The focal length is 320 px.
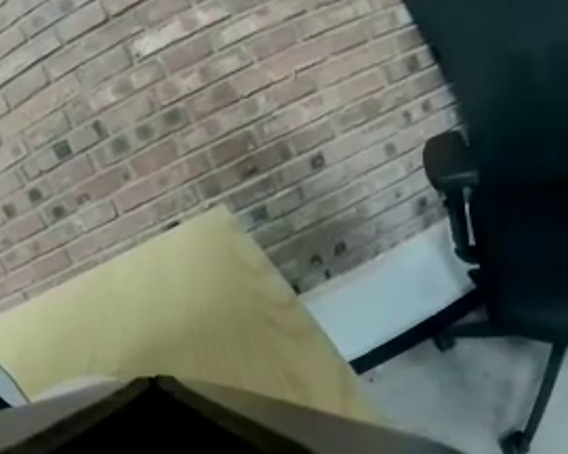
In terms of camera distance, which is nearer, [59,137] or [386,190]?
[59,137]

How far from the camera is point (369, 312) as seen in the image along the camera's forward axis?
973 millimetres

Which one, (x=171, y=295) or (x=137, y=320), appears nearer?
(x=137, y=320)

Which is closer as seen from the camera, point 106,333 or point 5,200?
point 106,333

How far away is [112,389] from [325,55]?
31.95 inches

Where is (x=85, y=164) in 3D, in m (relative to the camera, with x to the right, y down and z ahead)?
(-0.444, -0.148, 0.617)

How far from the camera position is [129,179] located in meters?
0.664

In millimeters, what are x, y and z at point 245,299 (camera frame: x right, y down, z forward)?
(-33, 65, 285)

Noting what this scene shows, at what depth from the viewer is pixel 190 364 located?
0.225 m

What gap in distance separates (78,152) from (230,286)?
55.1 centimetres

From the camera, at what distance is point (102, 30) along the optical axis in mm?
544

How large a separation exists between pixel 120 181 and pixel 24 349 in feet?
1.480

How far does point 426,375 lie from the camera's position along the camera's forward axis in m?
0.958

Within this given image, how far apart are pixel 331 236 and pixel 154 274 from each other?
1.875 feet

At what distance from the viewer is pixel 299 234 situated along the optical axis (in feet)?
2.803

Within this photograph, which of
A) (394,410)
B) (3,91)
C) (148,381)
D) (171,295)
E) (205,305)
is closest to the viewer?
(148,381)

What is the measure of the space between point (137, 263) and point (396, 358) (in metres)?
0.905

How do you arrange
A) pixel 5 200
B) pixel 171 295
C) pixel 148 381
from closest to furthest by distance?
pixel 148 381 → pixel 171 295 → pixel 5 200

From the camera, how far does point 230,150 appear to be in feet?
2.384

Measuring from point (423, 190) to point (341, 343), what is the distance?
0.493 metres

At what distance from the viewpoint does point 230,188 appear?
75.5 cm

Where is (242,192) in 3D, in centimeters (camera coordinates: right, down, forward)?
(-9.6, -8.4, 76.9)

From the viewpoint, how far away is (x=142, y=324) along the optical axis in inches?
11.68
